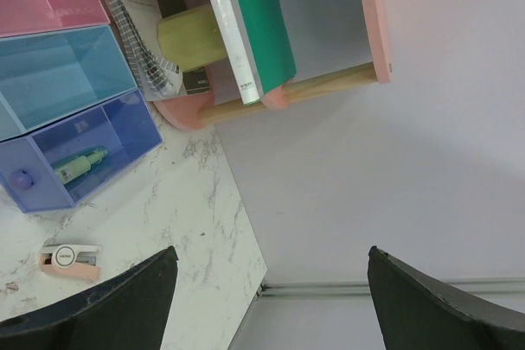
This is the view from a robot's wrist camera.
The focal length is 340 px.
From the end effector fingertips to the blue bin at pixel x=56, y=73 it is 16 inches.
From the end effector fingertips to the pale pink stapler it is 12 inches.
